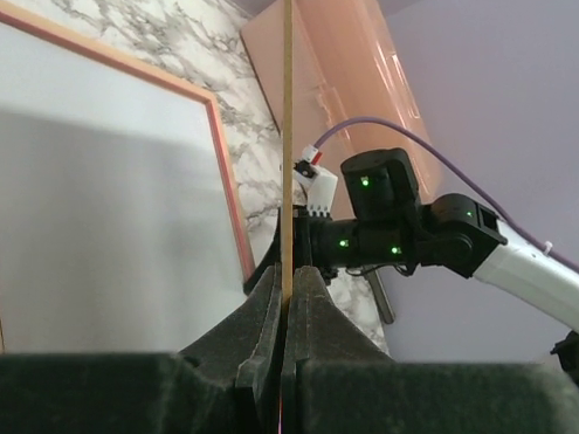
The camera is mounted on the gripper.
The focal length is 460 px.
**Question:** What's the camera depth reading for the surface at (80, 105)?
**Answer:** I'd say 459 millimeters.

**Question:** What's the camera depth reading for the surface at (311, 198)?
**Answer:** I'd say 547 millimeters.

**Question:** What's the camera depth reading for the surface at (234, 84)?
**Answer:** I'd say 739 millimeters.

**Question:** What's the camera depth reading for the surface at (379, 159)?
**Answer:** I'd say 466 millimeters.

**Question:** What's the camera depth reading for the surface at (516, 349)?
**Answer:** I'd say 868 millimeters.

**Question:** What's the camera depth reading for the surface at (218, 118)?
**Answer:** I'd say 646 millimeters.

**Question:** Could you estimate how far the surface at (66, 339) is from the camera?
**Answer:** That's 374 millimeters.

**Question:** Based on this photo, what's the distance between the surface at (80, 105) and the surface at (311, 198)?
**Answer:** Just about 263 millimeters.

